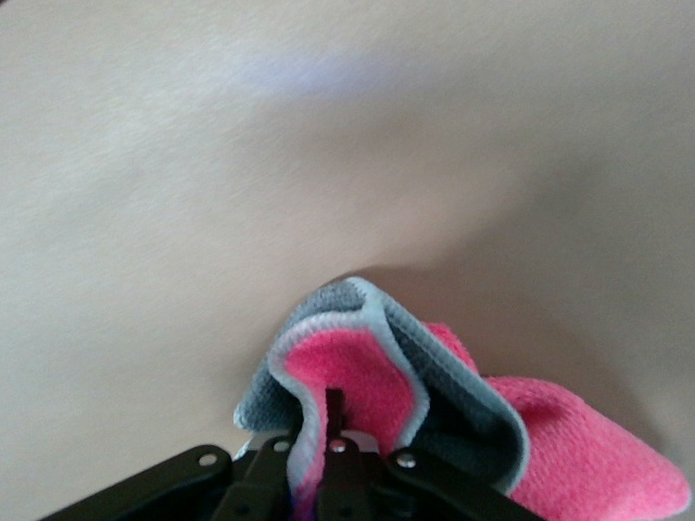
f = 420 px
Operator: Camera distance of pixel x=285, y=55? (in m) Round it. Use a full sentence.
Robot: The depth of pixel x=285, y=55 is 0.12m.
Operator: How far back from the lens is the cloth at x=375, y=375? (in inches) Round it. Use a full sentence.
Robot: The cloth at x=375, y=375 sits 5in from the camera.
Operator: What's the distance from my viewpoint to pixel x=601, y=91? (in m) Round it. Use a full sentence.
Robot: Pixel x=601, y=91 has a depth from the camera of 0.13m.
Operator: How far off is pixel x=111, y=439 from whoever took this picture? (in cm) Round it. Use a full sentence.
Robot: In this image, the depth of pixel x=111, y=439 is roughly 16cm.
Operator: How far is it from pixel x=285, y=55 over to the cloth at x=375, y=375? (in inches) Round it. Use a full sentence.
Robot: The vector from pixel x=285, y=55 to the cloth at x=375, y=375 has a length of 4in.
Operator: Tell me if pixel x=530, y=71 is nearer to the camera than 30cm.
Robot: Yep.
